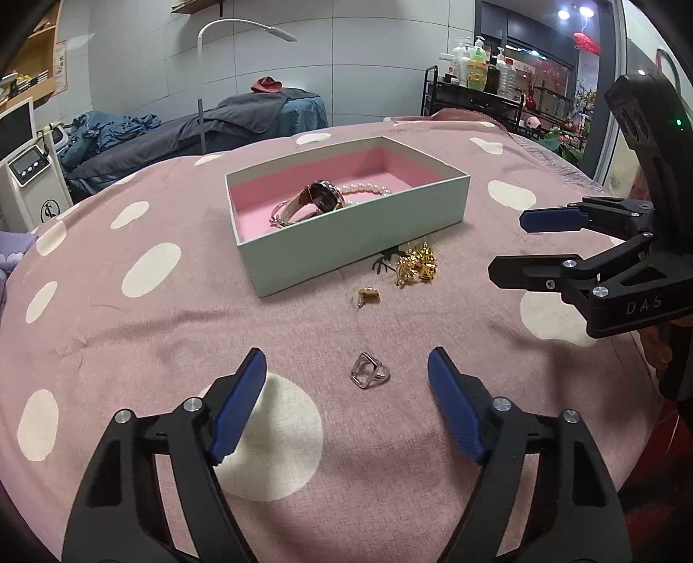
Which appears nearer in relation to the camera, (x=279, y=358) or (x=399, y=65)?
(x=279, y=358)

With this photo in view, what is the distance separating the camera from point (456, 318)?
0.16 m

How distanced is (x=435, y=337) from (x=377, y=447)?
2.93 inches

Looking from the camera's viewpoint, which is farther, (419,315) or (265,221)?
(265,221)

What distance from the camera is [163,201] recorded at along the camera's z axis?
1.002 feet

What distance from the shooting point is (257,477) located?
88mm

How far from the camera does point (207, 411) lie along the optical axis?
2.71 inches

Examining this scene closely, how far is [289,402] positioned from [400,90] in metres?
1.48

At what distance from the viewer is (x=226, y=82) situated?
1.16 m

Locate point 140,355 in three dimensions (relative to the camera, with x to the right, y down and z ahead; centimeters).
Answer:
(-13.7, 5.1, 13.3)

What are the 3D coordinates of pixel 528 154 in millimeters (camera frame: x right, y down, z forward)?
(371, -253, 403)

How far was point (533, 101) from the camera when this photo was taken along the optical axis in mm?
2832

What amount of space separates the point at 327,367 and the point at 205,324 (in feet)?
0.28

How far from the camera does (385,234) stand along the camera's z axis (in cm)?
20.1

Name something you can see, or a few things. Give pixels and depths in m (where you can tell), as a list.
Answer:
- bottle rack (469, 97): 0.704 m
- watch (322, 199): 0.240 m
- small gold earring (368, 296): 0.178 m
- silver ring (368, 371)
- pale green box (359, 242): 0.193 m

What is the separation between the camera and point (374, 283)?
18.8 cm

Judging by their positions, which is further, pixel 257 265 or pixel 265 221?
pixel 265 221

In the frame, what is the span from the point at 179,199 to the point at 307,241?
0.832 feet
